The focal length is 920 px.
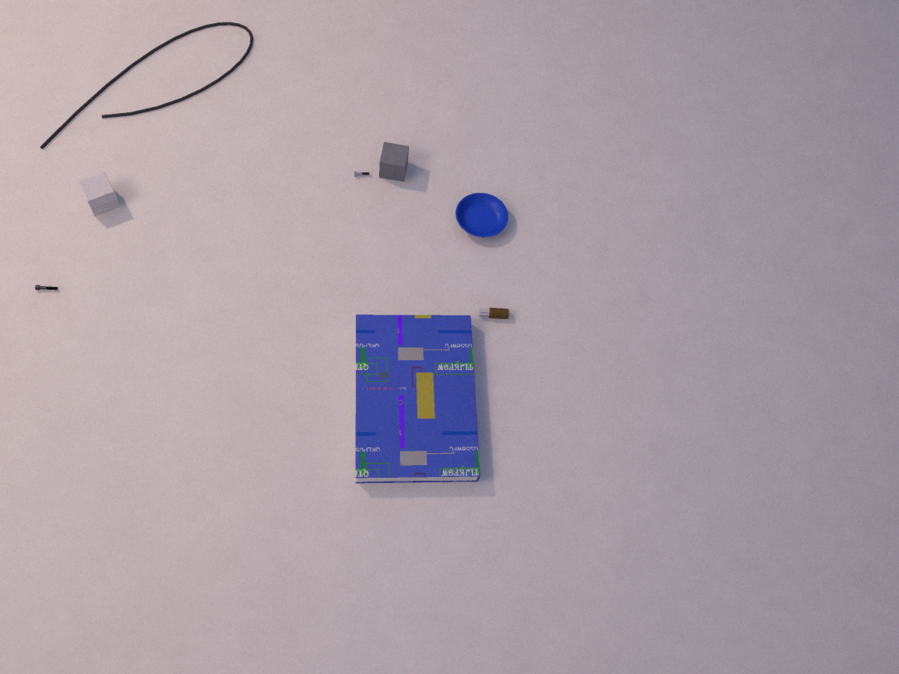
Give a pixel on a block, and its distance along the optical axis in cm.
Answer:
(393, 162), 144.9 cm

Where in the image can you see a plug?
(494, 313)

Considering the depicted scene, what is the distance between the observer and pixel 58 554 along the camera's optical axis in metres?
1.177

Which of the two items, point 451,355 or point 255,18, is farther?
point 255,18

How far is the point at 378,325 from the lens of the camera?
1.338 m

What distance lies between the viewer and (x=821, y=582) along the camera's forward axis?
4.112 feet

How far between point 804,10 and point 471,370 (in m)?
1.023

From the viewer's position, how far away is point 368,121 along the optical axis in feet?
5.025

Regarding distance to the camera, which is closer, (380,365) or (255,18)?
(380,365)

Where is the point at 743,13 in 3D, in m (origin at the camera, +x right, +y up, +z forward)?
(0.554, 0.609, 1.726)

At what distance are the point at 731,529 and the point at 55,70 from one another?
4.223 ft

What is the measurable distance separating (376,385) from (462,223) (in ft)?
1.037

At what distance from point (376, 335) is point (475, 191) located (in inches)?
12.60

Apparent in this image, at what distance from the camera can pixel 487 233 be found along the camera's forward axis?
4.750 feet

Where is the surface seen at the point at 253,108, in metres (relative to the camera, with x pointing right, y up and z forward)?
(-0.325, 0.380, 1.522)

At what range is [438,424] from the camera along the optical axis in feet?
4.193

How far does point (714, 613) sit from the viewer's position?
4.006ft

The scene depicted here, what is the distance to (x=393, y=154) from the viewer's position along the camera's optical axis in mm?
1456
